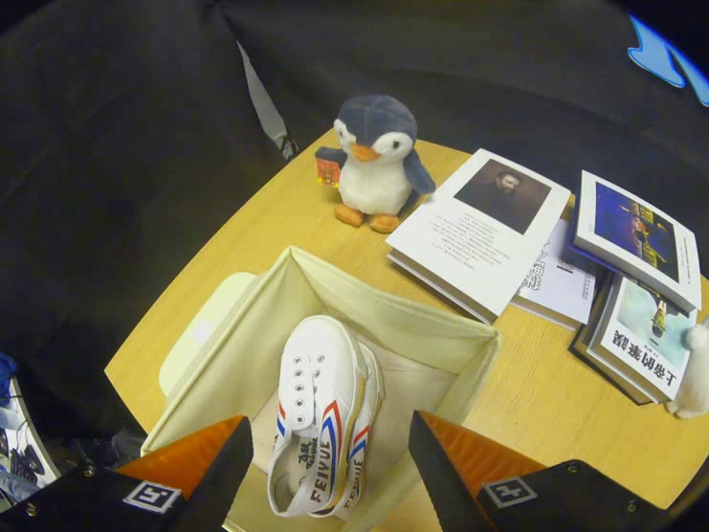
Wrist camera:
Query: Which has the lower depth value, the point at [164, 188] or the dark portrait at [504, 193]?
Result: Looks like the dark portrait at [504, 193].
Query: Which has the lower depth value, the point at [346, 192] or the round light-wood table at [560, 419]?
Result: Looks like the round light-wood table at [560, 419].
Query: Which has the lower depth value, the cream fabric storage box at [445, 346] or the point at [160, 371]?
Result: Looks like the cream fabric storage box at [445, 346].
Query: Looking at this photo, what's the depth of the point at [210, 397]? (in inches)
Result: The camera is 9.4 inches from the point at [210, 397].
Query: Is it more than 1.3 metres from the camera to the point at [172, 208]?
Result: nope
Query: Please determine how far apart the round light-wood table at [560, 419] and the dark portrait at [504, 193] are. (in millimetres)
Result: 366 millimetres or so.
